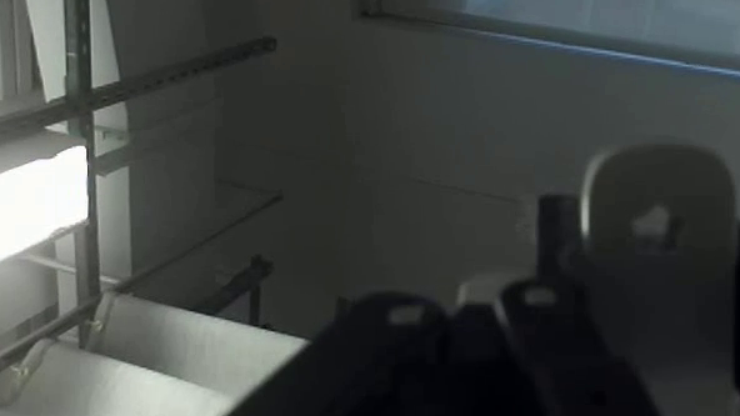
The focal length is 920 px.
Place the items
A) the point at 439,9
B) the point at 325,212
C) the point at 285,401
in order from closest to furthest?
the point at 285,401 < the point at 439,9 < the point at 325,212

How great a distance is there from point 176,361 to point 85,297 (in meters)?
0.447

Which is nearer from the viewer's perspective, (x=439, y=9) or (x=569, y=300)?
(x=569, y=300)

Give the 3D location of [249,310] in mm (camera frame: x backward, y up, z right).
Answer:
(-4069, -436, -511)

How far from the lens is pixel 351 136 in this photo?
390.7 centimetres

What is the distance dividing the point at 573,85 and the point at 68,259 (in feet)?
6.133

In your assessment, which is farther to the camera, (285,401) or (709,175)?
(709,175)

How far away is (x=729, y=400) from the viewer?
0.148 meters

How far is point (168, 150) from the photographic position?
10.949ft

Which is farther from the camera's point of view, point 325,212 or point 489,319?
point 325,212

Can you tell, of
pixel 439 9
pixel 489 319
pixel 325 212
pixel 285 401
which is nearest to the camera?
pixel 285 401

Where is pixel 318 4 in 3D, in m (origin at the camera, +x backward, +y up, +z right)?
(-3.721, 0.832, -0.209)

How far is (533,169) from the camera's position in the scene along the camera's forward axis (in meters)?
3.623

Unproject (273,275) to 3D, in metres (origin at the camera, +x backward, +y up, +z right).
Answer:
(-4.342, -0.307, -0.439)

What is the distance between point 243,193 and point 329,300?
630mm

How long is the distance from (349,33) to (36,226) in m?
1.795

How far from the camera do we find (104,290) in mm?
2976

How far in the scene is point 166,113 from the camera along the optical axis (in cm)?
328.7

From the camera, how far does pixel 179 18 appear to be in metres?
3.179

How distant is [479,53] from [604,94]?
1.681 feet

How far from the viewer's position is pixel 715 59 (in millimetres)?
3215

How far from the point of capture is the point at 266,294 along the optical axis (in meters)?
4.395
